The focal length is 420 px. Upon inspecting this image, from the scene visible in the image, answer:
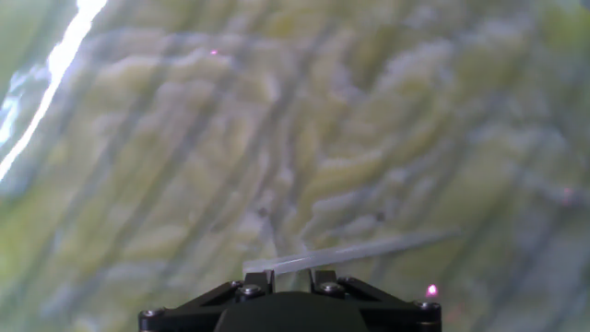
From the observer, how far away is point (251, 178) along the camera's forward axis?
28.7 cm

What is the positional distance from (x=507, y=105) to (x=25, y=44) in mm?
327

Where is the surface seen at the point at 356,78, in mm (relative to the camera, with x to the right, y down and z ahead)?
(39, -56, 280)

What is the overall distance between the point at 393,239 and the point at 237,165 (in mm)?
119

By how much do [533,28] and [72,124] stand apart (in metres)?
0.315

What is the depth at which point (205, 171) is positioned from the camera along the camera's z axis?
28.7cm

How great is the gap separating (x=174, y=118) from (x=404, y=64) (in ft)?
0.522

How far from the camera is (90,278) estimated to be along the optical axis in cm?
29.5

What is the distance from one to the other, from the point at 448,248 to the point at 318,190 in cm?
9.8

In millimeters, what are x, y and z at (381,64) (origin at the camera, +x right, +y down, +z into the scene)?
(56, -66, 279)

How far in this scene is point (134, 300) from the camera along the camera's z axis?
296mm

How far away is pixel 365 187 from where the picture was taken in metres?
0.286

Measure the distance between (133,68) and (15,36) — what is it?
8.3 centimetres

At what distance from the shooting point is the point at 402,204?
28.7 cm

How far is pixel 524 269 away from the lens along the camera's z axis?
0.946ft

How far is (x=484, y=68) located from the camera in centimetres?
27.8

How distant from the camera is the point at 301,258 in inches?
11.47

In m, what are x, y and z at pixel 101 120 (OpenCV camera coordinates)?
(-0.134, -0.028, 0.286)
